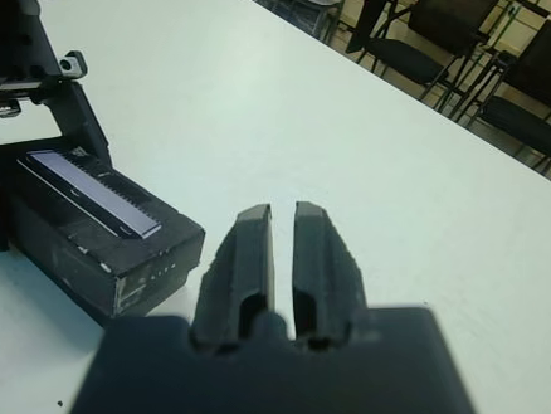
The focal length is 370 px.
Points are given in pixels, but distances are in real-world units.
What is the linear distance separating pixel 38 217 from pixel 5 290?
4.0 centimetres

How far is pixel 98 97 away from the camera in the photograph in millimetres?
318

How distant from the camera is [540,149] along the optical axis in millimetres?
1949

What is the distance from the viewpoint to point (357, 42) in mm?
2371

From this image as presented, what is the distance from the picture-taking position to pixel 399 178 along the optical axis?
0.392 m

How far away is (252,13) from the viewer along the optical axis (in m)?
0.658

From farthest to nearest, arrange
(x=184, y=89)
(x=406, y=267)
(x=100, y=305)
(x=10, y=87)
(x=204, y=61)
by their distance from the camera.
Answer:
(x=204, y=61)
(x=184, y=89)
(x=406, y=267)
(x=10, y=87)
(x=100, y=305)

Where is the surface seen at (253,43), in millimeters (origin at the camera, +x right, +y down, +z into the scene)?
(-31, -232, 545)

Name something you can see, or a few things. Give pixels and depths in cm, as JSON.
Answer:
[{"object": "lid", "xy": [105, 214], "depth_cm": 17.9}]

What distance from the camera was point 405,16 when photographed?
8.288 ft

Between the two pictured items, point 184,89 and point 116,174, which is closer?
point 116,174

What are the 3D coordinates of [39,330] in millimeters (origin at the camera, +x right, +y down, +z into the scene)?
(-106, 56, 167)

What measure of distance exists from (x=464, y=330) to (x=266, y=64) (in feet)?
1.289

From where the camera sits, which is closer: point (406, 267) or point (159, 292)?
point (159, 292)

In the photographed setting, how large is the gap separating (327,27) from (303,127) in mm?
2700

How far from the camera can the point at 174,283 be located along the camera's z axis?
0.193m

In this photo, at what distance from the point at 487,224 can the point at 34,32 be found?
40.1cm

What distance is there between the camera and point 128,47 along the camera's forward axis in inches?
16.00
